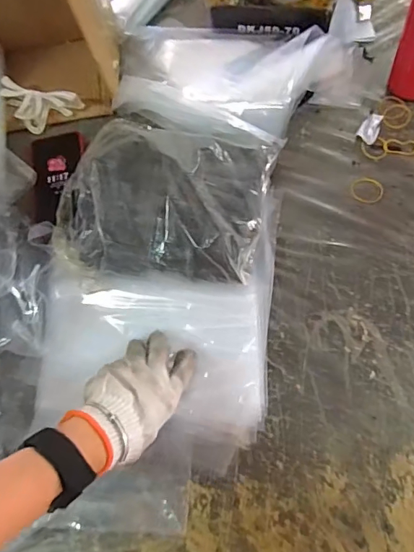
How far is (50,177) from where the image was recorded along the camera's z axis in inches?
26.04

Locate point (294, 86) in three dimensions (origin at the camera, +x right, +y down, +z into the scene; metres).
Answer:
(0.118, -0.255, 0.606)

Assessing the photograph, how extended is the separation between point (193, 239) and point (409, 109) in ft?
1.25

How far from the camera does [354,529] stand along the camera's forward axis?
44.6cm

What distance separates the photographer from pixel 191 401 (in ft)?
1.68

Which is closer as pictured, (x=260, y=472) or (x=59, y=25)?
(x=260, y=472)

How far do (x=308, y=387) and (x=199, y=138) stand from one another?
340 mm

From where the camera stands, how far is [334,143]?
637 mm

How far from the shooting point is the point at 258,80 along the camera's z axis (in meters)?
0.64

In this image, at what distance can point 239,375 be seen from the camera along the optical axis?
51.1cm

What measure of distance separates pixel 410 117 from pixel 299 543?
0.56 meters

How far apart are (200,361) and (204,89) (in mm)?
384

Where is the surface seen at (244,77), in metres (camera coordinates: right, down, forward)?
(0.054, -0.283, 0.648)

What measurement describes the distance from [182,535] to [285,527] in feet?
0.34

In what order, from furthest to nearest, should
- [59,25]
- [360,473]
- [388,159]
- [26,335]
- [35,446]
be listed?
[59,25]
[388,159]
[26,335]
[360,473]
[35,446]

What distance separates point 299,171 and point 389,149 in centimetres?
12.9

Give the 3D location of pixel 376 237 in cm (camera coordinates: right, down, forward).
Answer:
(21.7, -5.0, 56.8)

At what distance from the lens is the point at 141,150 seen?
58.5 cm

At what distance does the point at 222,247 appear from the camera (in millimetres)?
522

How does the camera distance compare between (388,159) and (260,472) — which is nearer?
(260,472)

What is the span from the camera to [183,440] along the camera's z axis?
1.641 ft

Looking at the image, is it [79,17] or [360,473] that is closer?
[360,473]

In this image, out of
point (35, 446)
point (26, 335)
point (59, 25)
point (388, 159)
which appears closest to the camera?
point (35, 446)
